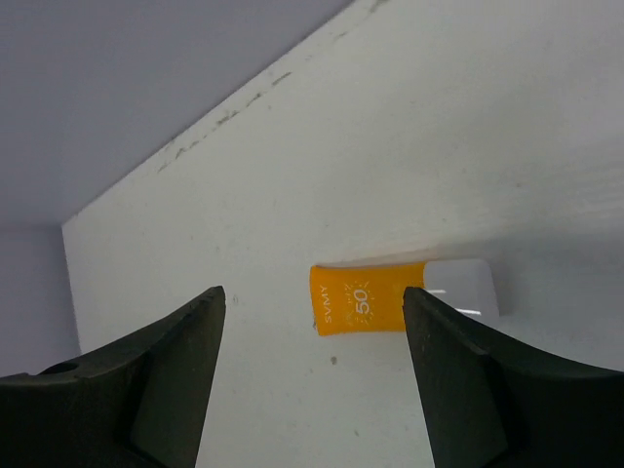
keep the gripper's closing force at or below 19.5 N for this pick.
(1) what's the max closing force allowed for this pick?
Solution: 19.5 N
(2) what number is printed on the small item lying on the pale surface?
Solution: 50
(3) Need to know the nearer one: the spot at (x=283, y=292) or the packet at (x=366, y=298).
Solution: packet at (x=366, y=298)
(4) Tell me how far into the scene the spot at (x=198, y=423) sits, measured from the camera. (Unit: cm) Just the number.
Solution: 12
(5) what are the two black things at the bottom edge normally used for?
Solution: they're gripper fingers, used for grasping and holding objects.
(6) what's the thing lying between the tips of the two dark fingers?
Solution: it's a small orange and white item that looks like a packet or box.
(7) Work out how far the spot at (x=526, y=332) is from the camera's viewpoint. (Unit: cm) Just the number.
Solution: 17
